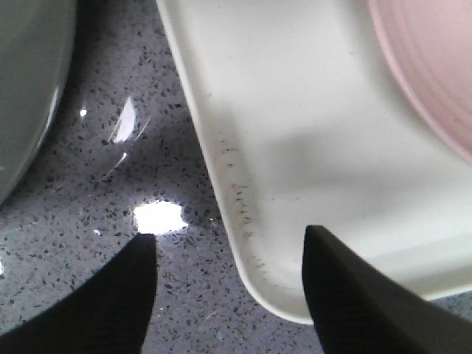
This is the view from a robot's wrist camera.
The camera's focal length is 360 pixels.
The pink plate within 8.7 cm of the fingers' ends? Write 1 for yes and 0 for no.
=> 0
